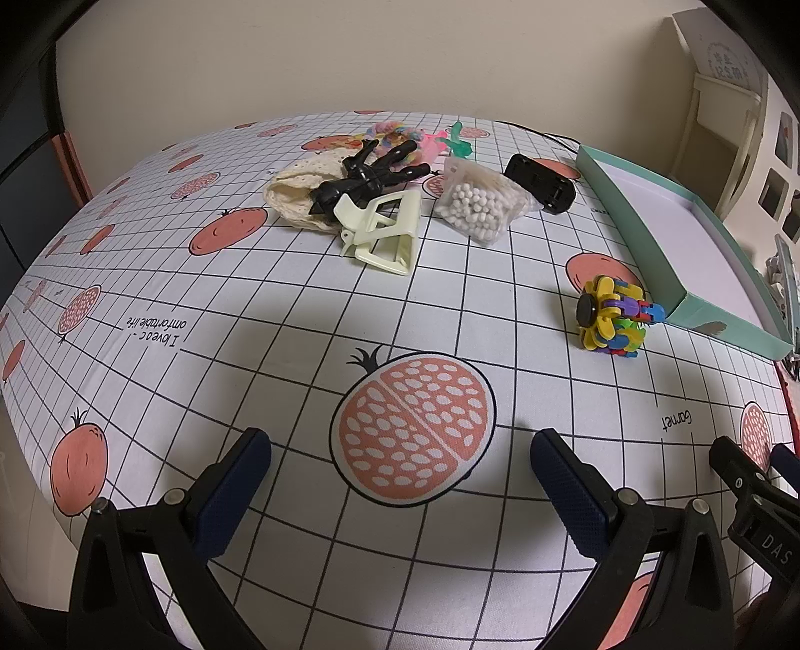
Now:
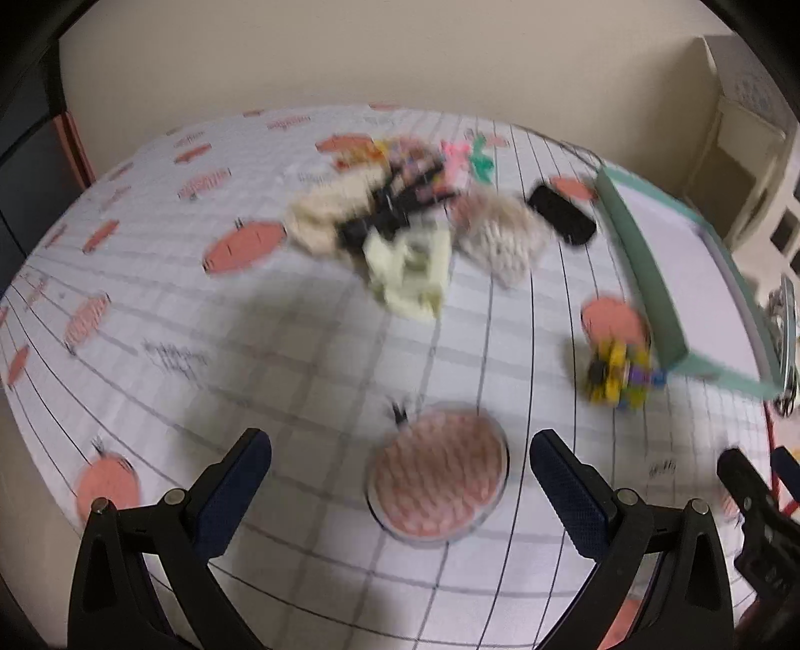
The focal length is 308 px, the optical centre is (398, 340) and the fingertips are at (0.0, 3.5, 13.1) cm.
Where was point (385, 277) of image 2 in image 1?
[356, 236]
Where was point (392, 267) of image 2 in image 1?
[363, 226]
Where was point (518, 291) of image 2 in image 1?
[497, 252]
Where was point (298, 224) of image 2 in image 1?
[275, 199]
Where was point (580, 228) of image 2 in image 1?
[559, 191]
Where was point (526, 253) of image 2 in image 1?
[501, 209]
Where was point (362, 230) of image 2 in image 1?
[334, 195]
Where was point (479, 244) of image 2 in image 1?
[453, 207]
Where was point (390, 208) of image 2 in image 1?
[364, 180]
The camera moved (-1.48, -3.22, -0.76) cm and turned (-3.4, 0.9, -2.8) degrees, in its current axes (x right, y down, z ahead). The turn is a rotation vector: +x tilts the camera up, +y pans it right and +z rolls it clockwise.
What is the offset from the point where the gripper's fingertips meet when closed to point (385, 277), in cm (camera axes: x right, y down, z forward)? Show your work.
Same point in image 1: (356, 236)
Lens distortion: small
Corrected for the turn = (356, 236) rotated by (3.4, -0.9, 2.8) degrees = (356, 213)
Shift in y = 213 - 277 = -64 px
Pixels from centre = 213 - 340 = -127 px
Depth = (focal length * move down - pixels from centre * move ahead) / shift = (308 * (-3.22) - (-127) * (-0.76)) / (-64) = (-991.76 - 96.52) / (-64) = -1088.28 / (-64) = 17.0 cm
Right of the camera = (x - centre x) * depth / focal length = (385 - 398) * 17.0 / 308 = -0.7 cm
Down from the camera = (y - centre y) * depth / focal length = (277 - 340) * 17.0 / 308 = -3.5 cm
From the fingertips = (right, down, depth) - fingertips = (-0.7, -3.5, 17.0) - (0.0, 3.5, 13.1) = (-0.7, -7.0, 3.9) cm
Between the fingers? no
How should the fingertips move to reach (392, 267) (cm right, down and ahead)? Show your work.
Same point in image 1: (363, 226)
Lens distortion: small
Corrected for the turn = (363, 226) rotated by (3.4, -0.9, 2.8) degrees = (363, 203)
Shift in y = 203 - 267 = -64 px
Pixels from centre = 203 - 340 = -137 px
Depth = (focal length * move down - pixels from centre * move ahead) / shift = (308 * (-3.22) - (-137) * (-0.76)) / (-64) = (-991.76 - 104.12) / (-64) = -1095.88 / (-64) = 17.1 cm
Right of the camera = (x - centre x) * depth / focal length = (392 - 398) * 17.1 / 308 = -0.3 cm
Down from the camera = (y - centre y) * depth / focal length = (267 - 340) * 17.1 / 308 = -4.1 cm
From the fingertips = (right, down, depth) - fingertips = (-0.3, -4.1, 17.1) - (0.0, 3.5, 13.1) = (-0.3, -7.6, 4.0) cm
Between the fingers? no
